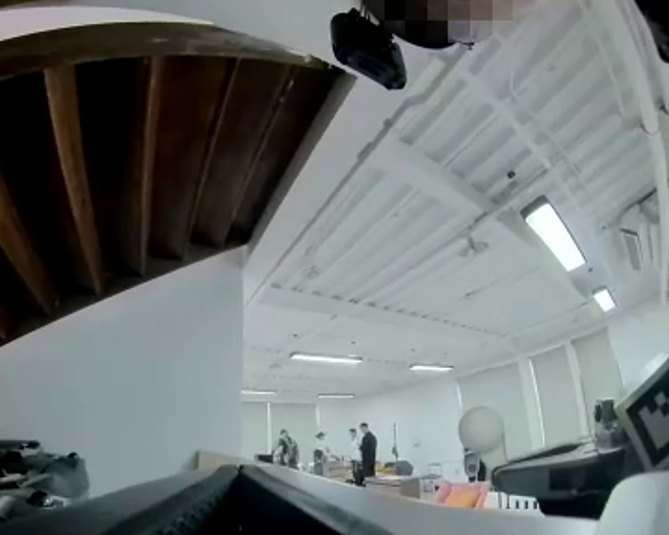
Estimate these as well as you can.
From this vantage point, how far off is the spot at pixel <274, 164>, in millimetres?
approximately 1508 mm
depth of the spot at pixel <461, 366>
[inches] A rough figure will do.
approximately 220 in
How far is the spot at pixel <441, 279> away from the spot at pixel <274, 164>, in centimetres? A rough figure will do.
approximately 216 cm
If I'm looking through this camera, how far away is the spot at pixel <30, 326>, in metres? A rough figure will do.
approximately 0.83 m
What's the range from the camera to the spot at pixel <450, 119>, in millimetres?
approximately 1550 mm
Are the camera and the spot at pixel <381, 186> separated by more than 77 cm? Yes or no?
yes
